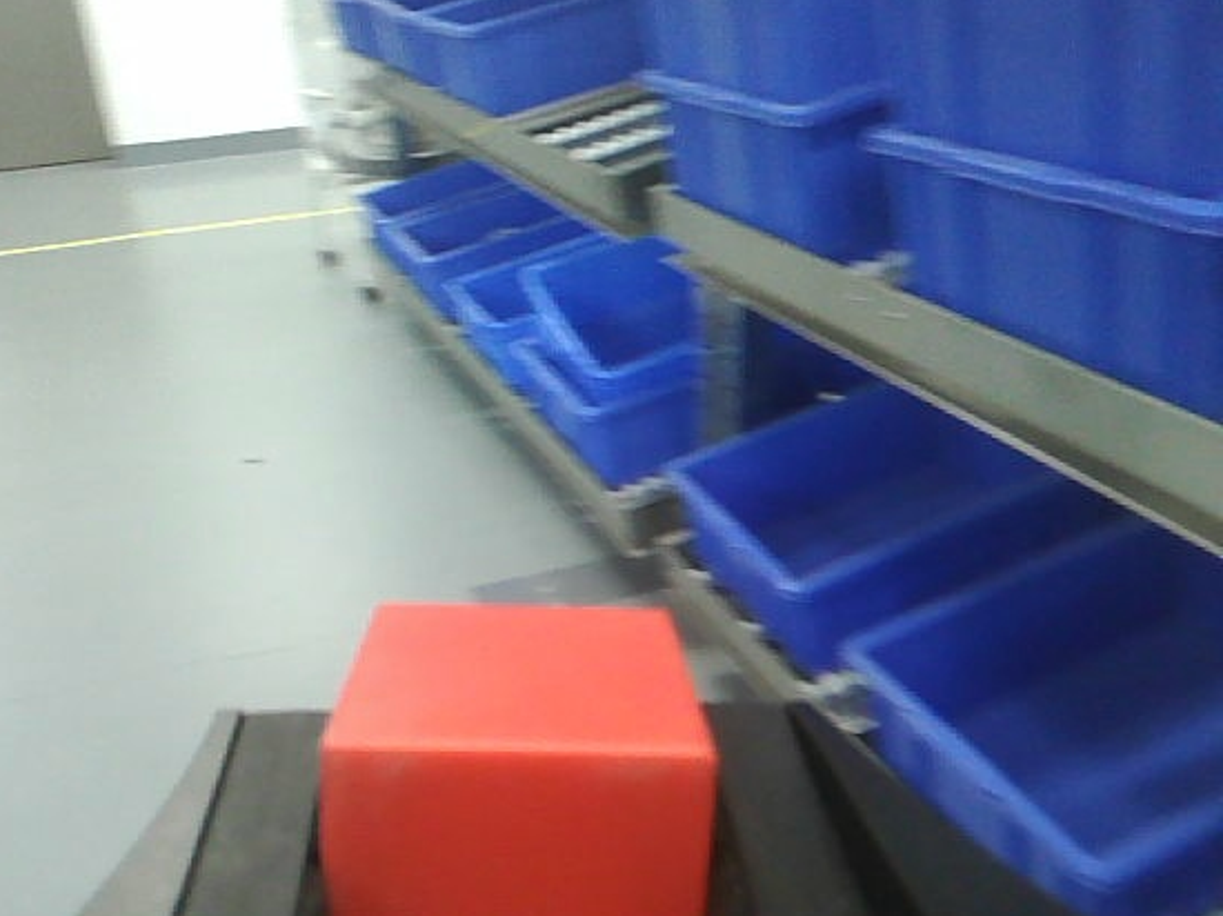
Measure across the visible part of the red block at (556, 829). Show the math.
Physical size: about 3.3 cm
Edge pixels: (321, 829), (710, 829)
Size in the image = 710 - 321 = 389 px
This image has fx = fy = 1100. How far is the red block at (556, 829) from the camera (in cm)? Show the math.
Depth = focal length * physical size / size in the image = 1100 * 3.3 / 389 = 9.3 cm
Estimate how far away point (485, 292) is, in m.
2.213
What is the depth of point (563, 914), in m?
0.095
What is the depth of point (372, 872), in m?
0.093
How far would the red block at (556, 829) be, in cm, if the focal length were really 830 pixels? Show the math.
Depth = focal length * physical size / size in the image = 830 * 3.3 / 389 = 7.0 cm
